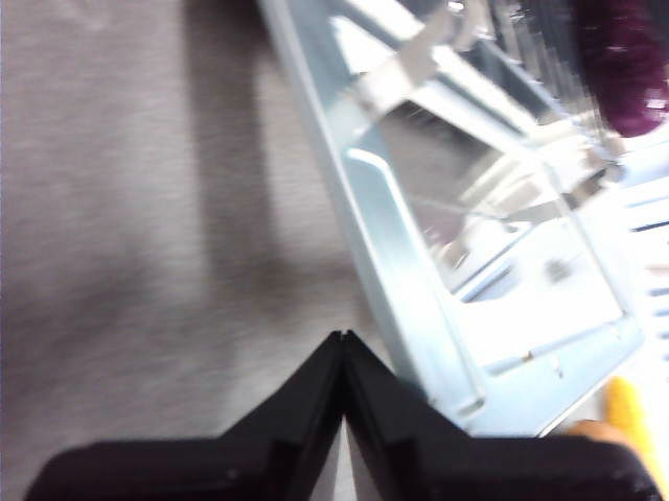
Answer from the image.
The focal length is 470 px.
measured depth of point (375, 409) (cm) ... 8.7
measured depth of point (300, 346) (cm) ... 18.9
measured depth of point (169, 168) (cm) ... 16.2
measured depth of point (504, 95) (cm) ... 25.1
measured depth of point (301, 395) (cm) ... 9.3
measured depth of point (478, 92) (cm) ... 23.8
